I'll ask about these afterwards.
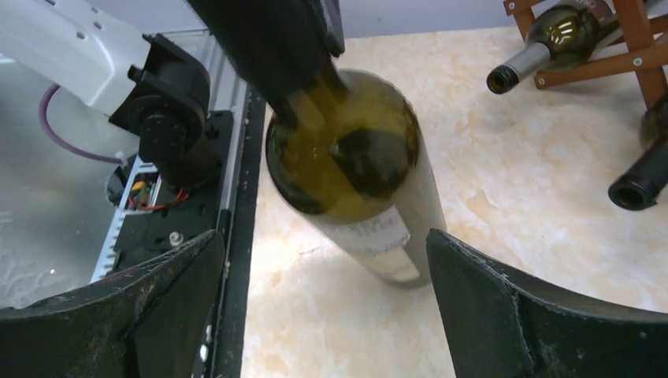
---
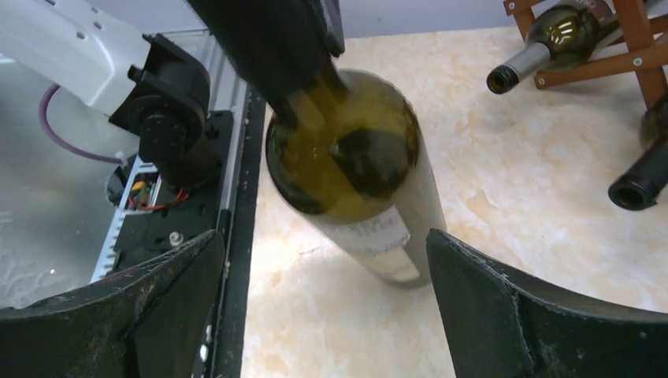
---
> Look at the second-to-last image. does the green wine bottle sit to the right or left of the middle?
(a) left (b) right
(b)
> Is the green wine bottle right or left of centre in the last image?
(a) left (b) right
(b)
